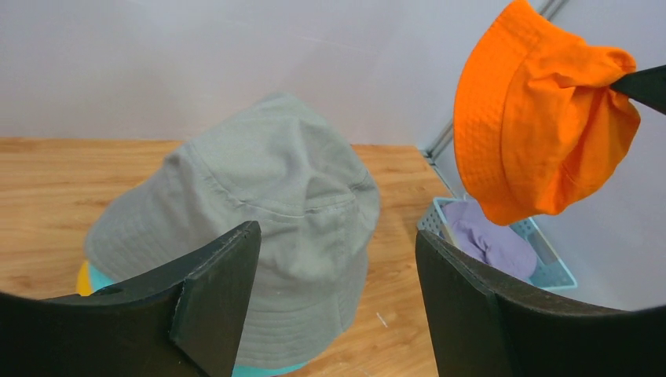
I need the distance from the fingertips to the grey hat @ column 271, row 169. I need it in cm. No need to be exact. Approx. 8 centimetres.
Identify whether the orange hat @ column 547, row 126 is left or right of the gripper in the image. Right.
